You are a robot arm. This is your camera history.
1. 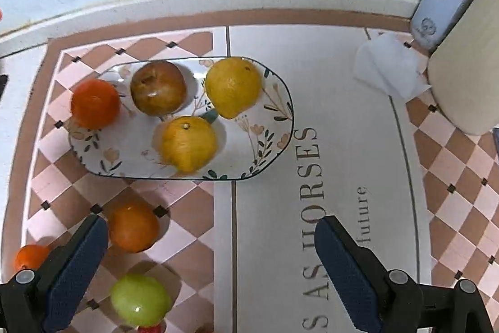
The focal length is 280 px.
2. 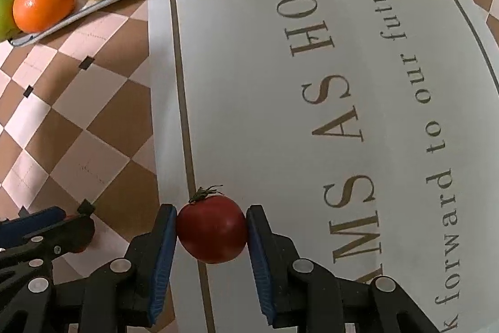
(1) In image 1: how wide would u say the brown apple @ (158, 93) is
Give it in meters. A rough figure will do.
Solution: 0.06
